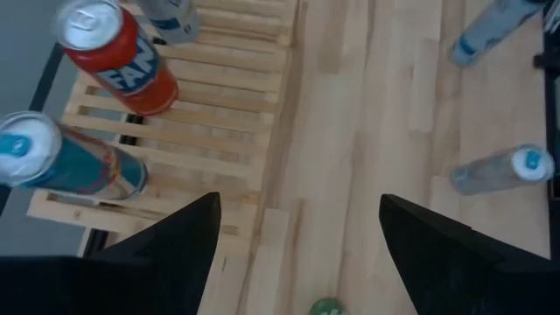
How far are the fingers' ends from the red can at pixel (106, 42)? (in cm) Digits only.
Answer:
22
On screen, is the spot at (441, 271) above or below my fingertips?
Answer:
Below.
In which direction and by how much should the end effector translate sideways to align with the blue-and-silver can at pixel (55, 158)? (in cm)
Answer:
left: 16
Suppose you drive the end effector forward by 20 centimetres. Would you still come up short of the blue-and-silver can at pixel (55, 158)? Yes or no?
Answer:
No.
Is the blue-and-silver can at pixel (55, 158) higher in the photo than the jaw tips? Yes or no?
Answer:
Yes.
